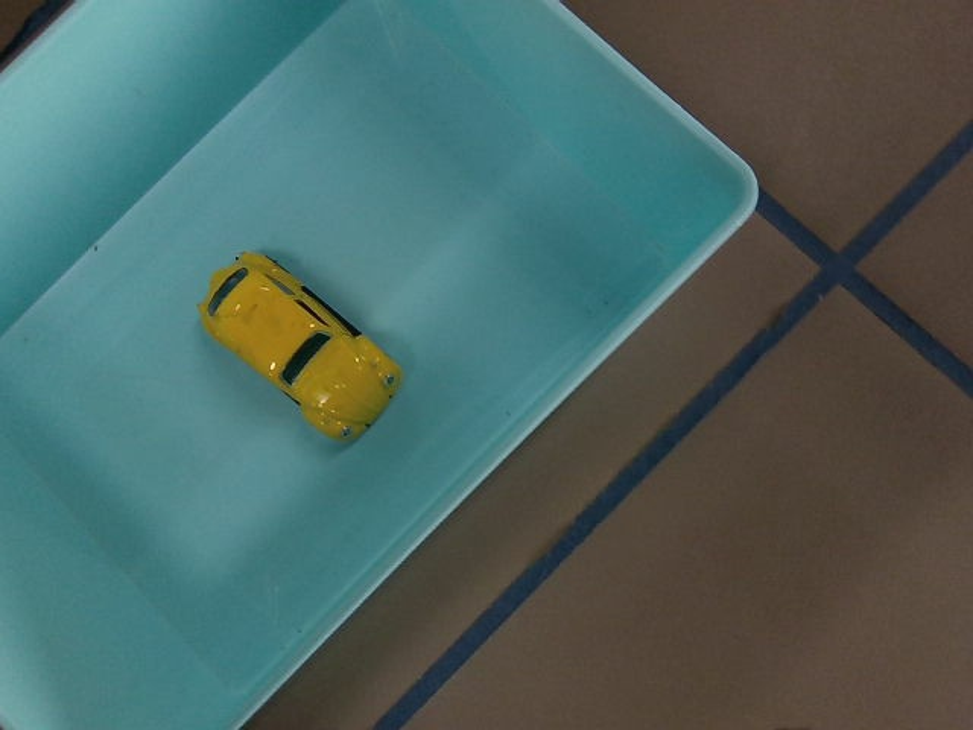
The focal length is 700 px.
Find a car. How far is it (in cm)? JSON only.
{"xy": [259, 311], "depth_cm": 31.7}
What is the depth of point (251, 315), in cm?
31.7
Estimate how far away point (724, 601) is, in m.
0.330
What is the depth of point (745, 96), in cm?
35.5
